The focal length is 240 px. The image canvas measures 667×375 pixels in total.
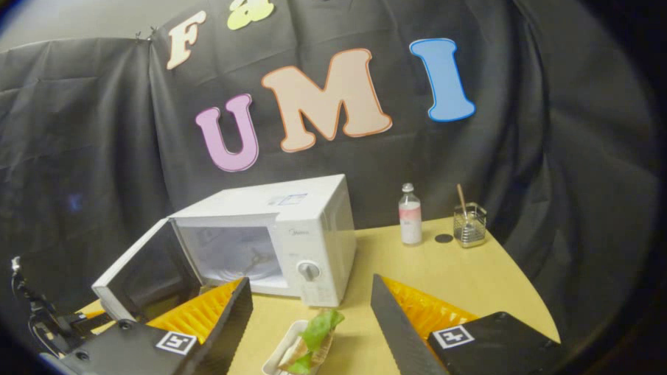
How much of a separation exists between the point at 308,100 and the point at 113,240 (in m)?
1.023

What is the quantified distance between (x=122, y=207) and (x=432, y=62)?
1322mm

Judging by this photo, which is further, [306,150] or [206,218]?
[306,150]

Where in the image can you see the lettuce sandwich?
[310, 351]

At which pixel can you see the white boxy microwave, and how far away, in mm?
(277,236), 395 mm

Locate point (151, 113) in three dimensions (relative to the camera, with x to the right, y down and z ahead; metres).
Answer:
(-0.875, -0.409, 0.842)

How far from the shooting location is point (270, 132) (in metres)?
0.746

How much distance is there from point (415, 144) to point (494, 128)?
10.94 inches

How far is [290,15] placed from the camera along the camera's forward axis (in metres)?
0.601

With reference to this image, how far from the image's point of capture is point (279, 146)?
75.3 cm

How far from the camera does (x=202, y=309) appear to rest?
0.092 meters

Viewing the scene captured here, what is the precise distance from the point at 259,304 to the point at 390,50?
0.849 m

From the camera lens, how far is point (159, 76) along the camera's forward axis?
78.5 centimetres

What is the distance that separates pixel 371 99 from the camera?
2.124ft

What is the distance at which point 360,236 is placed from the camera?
0.723 meters

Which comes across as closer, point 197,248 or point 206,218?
point 206,218

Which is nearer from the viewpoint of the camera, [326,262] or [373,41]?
[326,262]

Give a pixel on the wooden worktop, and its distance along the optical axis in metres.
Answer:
[483, 287], 0.366 metres

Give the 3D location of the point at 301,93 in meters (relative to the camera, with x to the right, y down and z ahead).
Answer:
(-0.093, -0.335, 0.683)

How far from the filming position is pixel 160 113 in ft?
2.739
